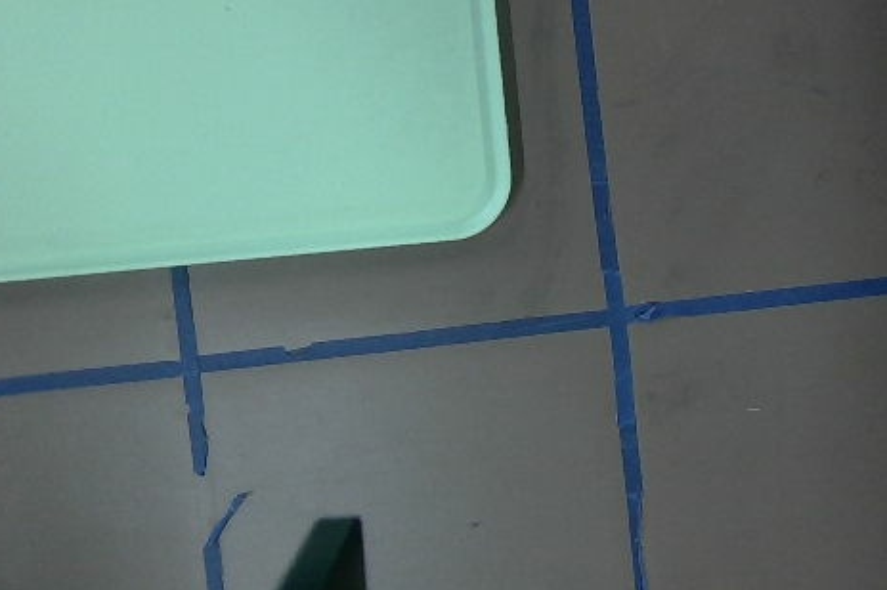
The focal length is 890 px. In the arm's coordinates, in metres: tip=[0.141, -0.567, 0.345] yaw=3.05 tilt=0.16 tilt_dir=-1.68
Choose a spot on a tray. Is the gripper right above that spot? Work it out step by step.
Tray: pixel (224, 44)
Spot straight below the gripper: (588, 347)
Error right in the image ≈ -0.203 m
Error up in the image ≈ 0.175 m
Image right, in the arm's axes = (cos(yaw), sin(yaw)) = (cos(3.05), sin(3.05)) = (-0.996, 0.091)
Image up, in the arm's axes = (-sin(yaw), cos(yaw)) = (-0.091, -0.996)
Move = error right × image right + error up × image up = -0.203 × (-0.996, 0.091) + 0.175 × (-0.091, -0.996) = (0.186, -0.193) m
Goal = tip + move = (0.141, -0.567) + (0.186, -0.193) = (0.327, -0.760) m
Length of the move = √(0.186² + (-0.193)²) = 0.268 m
Lined up (within 0.02 m)? 0.268 ≥ 0.02, so no
